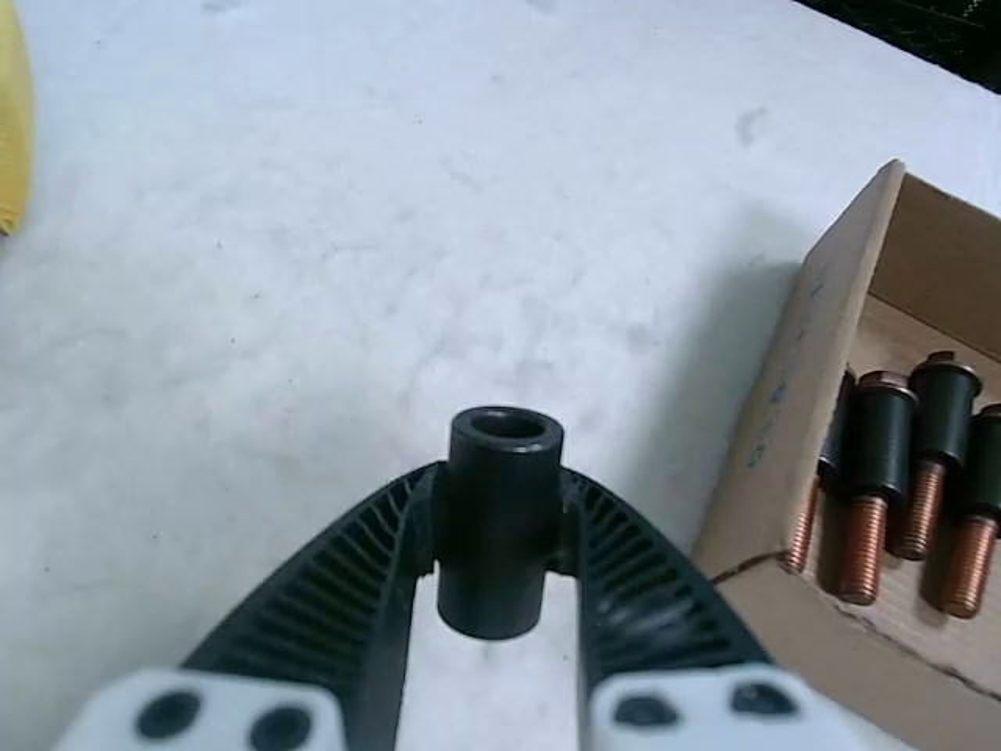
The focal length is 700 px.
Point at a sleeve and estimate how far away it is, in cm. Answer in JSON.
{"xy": [501, 548], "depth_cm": 12.1}
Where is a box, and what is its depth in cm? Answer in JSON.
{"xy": [814, 410], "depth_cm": 17.4}
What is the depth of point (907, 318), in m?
0.260
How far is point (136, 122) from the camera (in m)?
0.237
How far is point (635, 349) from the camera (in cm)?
23.0
